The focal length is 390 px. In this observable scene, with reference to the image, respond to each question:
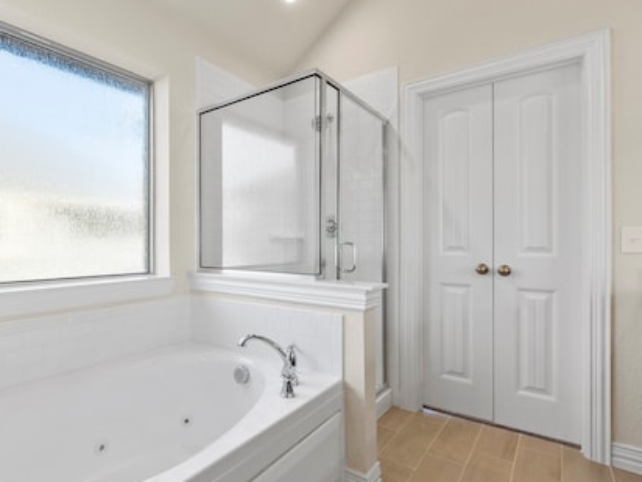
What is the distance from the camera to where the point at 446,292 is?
257cm

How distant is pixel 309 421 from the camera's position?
1.47 m

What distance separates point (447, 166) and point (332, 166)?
2.58ft

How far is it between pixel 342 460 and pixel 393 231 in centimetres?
141

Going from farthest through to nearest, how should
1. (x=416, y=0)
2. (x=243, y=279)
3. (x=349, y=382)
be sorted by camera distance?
1. (x=416, y=0)
2. (x=243, y=279)
3. (x=349, y=382)

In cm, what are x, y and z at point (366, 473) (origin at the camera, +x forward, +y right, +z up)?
(168, 18, -98)

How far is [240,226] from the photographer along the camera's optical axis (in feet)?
7.56

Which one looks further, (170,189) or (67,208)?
(170,189)

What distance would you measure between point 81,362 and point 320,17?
8.57 ft

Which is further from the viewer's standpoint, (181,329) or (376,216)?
(376,216)

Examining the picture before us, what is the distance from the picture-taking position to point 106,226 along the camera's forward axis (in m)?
1.94

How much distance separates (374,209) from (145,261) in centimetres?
146

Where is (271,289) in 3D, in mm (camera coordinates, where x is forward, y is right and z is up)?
(1906, -258, -239)

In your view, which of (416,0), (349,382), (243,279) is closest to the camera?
(349,382)

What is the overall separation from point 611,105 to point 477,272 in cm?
102

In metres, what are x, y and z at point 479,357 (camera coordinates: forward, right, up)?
(2.49, 0.92, -0.70)

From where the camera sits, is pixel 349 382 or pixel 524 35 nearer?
pixel 349 382

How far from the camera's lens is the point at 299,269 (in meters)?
2.03

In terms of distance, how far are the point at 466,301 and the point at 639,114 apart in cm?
122

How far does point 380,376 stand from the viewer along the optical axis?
8.45 ft

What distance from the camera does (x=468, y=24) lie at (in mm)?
2401

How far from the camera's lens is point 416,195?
8.31ft

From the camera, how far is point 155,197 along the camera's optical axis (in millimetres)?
2151
